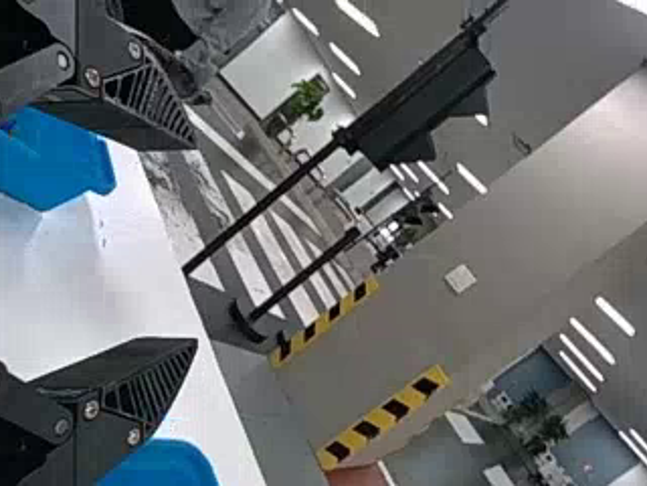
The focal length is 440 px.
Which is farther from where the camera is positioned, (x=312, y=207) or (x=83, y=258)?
(x=312, y=207)

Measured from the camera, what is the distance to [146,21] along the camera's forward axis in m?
1.923

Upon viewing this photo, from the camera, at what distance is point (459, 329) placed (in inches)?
86.01

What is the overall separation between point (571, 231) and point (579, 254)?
0.124 m

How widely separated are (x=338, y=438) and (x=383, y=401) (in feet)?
0.999

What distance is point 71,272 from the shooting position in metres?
0.468

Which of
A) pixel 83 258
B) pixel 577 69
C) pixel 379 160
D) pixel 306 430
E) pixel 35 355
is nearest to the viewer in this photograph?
pixel 35 355

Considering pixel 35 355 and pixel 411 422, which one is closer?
pixel 35 355

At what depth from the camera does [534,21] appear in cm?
293.4

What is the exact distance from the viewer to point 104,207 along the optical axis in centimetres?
61.1

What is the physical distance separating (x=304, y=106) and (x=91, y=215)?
7.780 metres

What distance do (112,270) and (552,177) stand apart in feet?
7.575

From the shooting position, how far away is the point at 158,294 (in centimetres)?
57.8

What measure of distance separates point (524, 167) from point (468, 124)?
133.26 inches

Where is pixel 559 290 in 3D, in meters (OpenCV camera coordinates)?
(1.132, 0.228, 2.043)

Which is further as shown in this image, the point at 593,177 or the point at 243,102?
the point at 243,102

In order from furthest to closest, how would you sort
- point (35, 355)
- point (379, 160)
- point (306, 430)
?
point (306, 430) > point (379, 160) > point (35, 355)

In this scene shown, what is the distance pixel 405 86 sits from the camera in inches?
79.47

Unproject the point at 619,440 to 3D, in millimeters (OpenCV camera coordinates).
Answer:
(6390, 4259, 9076)

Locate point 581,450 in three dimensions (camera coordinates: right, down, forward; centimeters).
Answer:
(563.6, 453.6, 924.6)

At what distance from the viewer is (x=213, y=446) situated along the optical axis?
0.461m

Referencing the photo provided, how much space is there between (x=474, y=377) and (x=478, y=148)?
4.128 m

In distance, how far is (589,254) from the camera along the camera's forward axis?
2027mm
